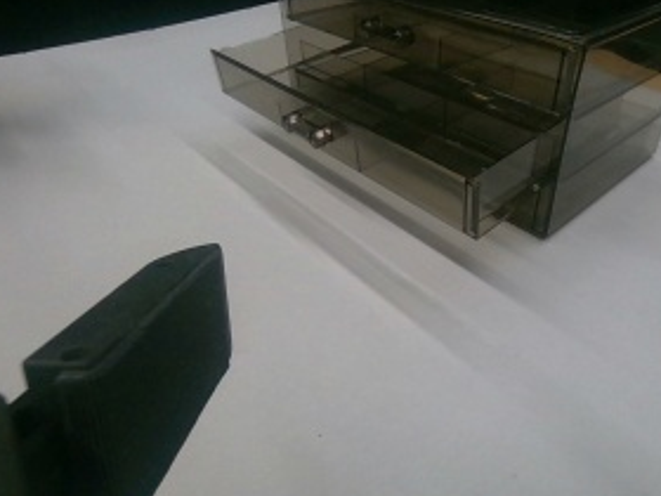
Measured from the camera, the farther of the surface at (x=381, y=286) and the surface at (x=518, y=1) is the surface at (x=518, y=1).
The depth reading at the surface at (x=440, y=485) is 0.172 meters.
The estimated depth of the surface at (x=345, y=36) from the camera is 0.321 meters.
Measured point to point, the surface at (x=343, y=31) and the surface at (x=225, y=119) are 0.130 meters apart.
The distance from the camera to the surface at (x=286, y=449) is 0.189 meters.
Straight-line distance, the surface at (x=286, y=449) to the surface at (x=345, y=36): 0.246 meters.
